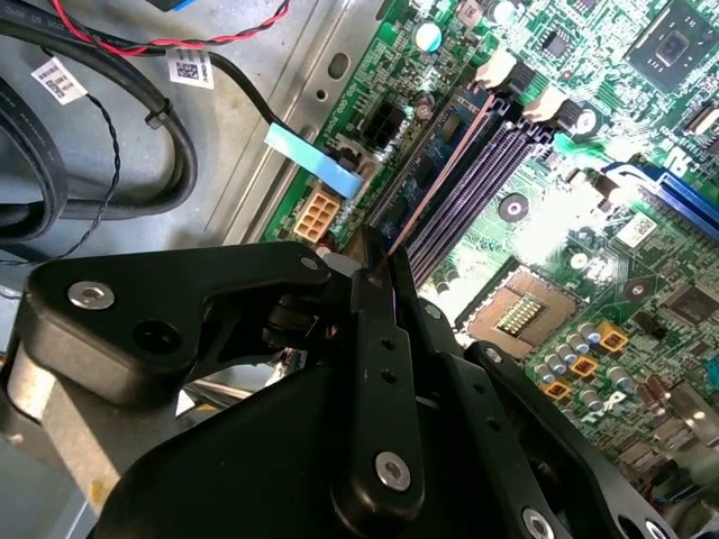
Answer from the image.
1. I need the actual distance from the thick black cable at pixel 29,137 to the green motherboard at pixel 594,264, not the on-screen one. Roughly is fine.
around 0.22 meters
